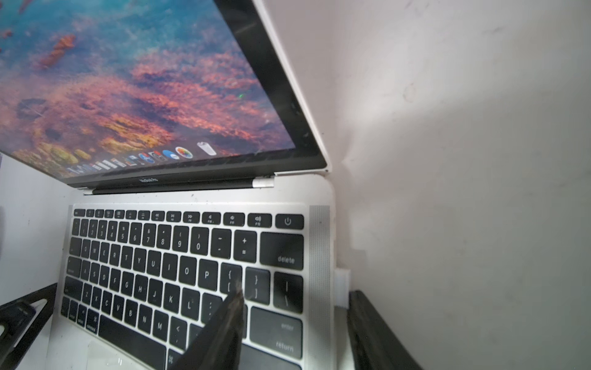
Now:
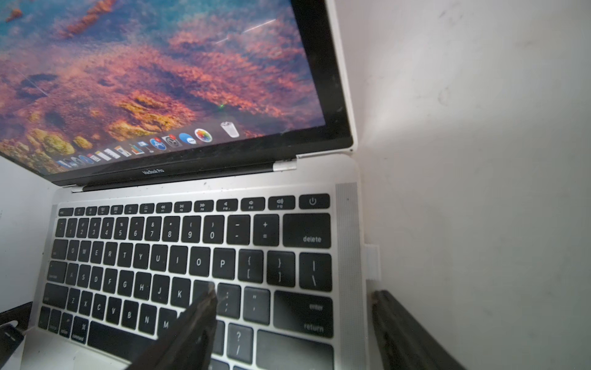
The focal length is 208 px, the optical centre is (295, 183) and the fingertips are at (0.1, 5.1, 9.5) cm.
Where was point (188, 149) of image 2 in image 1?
[174, 163]
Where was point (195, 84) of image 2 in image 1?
[164, 109]
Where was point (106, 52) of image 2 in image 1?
[79, 81]
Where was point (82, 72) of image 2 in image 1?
[64, 97]
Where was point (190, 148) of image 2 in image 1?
[176, 162]
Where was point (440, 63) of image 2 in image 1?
[406, 57]
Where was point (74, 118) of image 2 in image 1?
[70, 135]
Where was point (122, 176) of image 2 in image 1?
[124, 182]
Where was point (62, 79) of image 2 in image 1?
[50, 103]
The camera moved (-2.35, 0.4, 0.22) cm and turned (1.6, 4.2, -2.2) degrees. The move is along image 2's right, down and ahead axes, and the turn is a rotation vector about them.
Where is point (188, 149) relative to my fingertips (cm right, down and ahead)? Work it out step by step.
Match in image 1: (174, 163)
Lens distortion: small
Without the rotation = (174, 163) rotated by (-1.6, -4.2, 2.2) degrees = (154, 163)
Parallax in x = 154 − 188 = -34 px
Pixels from centre = 154 − 295 = -141 px
Depth = (focal length × move right − pixels from centre × move ahead) / parallax = (208 × (-2.35) − (-141) × 0.22) / (-34) = (-488.8 − (-31.02)) / (-34) = -457.78 / (-34) = 13.5 cm
Right of the camera = (x − centre x) × depth / focal length = (188 − 295) × 13.5 / 208 = -6.9 cm
Down from the camera = (y − centre y) × depth / focal length = (149 − 183) × 13.5 / 208 = -2.2 cm
Offset = (right, down, depth) − fingertips = (-6.9, -2.2, 13.5) − (0.1, 5.1, 9.5) = (-7.0, -7.3, 4.0) cm
Between the fingers? no
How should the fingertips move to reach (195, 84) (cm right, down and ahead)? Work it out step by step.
Match in image 1: (164, 109)
Lens distortion: small
Without the rotation = (164, 109) rotated by (-1.6, -4.2, 2.2) degrees = (146, 106)
Parallax in x = 146 − 195 = -49 px
Pixels from centre = 146 − 295 = -149 px
Depth = (focal length × move right − pixels from centre × move ahead) / parallax = (208 × (-2.35) − (-149) × 0.22) / (-49) = (-488.8 − (-32.78)) / (-49) = -456.02 / (-49) = 9.3 cm
Right of the camera ≈ -4.5 cm
Down from the camera ≈ -4.2 cm
Offset = (right, down, depth) − fingertips = (-4.5, -4.2, 9.3) − (0.1, 5.1, 9.5) = (-4.6, -9.3, -0.2) cm
Between the fingers? no
